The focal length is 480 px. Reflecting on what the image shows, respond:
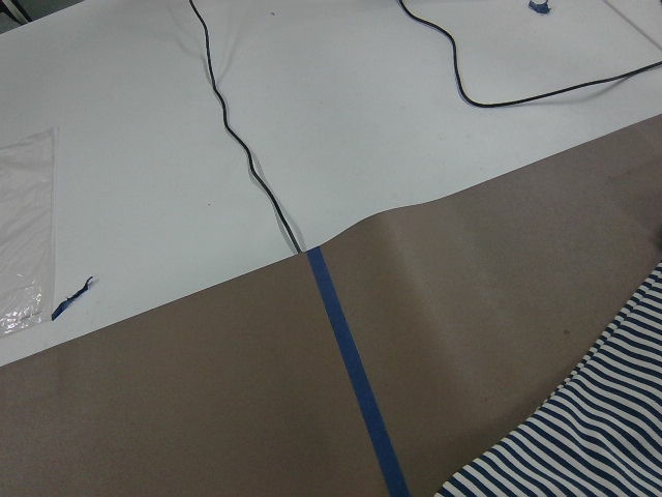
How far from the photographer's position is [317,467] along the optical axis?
26.6 cm

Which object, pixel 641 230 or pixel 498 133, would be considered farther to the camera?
pixel 498 133

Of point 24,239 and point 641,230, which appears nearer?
point 641,230

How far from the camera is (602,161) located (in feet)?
1.070

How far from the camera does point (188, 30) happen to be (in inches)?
27.20

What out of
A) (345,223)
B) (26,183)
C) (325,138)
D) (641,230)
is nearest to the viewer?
(641,230)

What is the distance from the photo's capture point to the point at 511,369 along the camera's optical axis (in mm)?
271

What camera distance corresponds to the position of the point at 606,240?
29.8 cm

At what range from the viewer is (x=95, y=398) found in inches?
12.39

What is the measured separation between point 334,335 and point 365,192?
21.7 centimetres

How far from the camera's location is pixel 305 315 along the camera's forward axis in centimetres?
31.3

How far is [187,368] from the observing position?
31.2 centimetres

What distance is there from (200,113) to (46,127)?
225 millimetres

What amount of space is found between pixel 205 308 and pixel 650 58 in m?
0.512

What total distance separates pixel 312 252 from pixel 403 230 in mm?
64

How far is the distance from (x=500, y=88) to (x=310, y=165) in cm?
22.1

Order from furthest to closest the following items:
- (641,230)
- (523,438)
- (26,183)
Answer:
(26,183) → (641,230) → (523,438)

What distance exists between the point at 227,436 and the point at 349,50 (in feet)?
1.594

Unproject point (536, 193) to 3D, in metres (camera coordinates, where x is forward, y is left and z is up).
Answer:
(0.324, -0.138, 0.039)

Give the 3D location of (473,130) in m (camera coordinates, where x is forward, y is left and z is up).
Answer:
(0.497, -0.146, 0.124)

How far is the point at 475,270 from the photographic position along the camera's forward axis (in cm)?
30.5

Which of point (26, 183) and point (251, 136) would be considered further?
point (26, 183)

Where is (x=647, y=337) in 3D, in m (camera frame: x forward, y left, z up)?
(0.262, -0.172, -0.047)
